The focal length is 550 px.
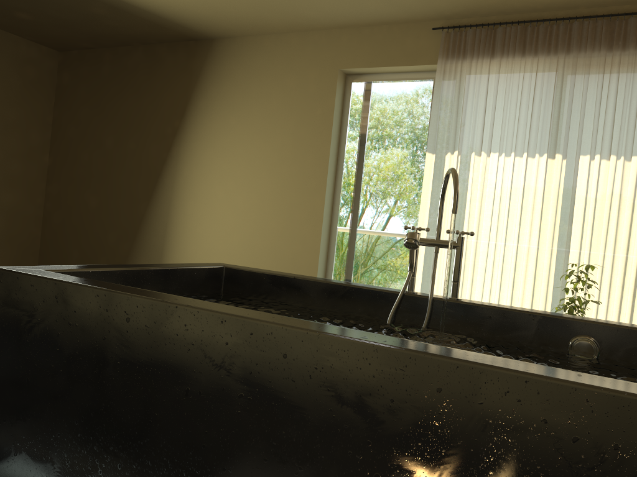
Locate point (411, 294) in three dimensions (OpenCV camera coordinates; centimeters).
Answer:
(34, 24, 202)

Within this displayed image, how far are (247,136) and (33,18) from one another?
2354mm

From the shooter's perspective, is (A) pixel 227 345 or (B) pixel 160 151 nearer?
(A) pixel 227 345

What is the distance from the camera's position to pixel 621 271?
363cm

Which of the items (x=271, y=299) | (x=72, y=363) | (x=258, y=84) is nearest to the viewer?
(x=72, y=363)

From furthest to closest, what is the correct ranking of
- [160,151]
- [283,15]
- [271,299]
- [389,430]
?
1. [160,151]
2. [283,15]
3. [271,299]
4. [389,430]

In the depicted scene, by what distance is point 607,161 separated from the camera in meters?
3.68

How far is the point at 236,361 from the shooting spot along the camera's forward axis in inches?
46.6

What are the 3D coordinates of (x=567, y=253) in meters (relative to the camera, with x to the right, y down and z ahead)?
(1.70, 0.16, 3.76)

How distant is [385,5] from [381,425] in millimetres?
3714

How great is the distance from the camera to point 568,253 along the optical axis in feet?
12.3

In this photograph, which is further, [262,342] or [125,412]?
[125,412]

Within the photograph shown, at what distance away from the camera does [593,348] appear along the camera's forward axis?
1733 millimetres

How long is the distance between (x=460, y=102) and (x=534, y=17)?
769mm

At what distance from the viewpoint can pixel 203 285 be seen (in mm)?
2288

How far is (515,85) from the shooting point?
3971 millimetres

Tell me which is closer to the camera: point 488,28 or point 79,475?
point 79,475

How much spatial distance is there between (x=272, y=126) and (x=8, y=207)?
125 inches

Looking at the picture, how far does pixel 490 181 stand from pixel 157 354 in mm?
3261

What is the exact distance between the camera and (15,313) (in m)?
1.52

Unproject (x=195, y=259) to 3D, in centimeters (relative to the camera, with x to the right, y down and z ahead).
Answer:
(-118, 29, 528)

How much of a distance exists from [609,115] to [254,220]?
9.60ft

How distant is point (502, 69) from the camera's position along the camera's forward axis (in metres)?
4.02
